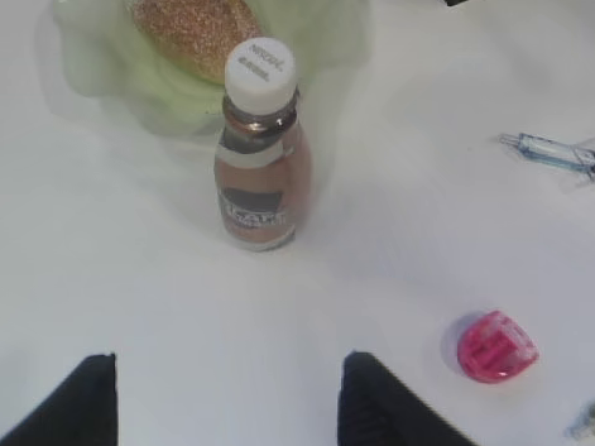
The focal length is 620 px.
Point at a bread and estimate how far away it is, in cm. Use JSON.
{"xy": [193, 14], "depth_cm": 41.6}
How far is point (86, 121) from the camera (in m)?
0.465
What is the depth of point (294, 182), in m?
0.337
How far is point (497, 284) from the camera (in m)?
0.391
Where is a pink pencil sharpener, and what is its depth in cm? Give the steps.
Position in the image: (497, 350)
Edge pixels: (465, 372), (521, 330)
Size in the image = √((521 - 465)² + (372 - 330)²) = 70 px
True size ≈ 4.3 cm
Depth = focal length · true size / size in the image = 620 · 4.3 / 70 = 38.1 cm
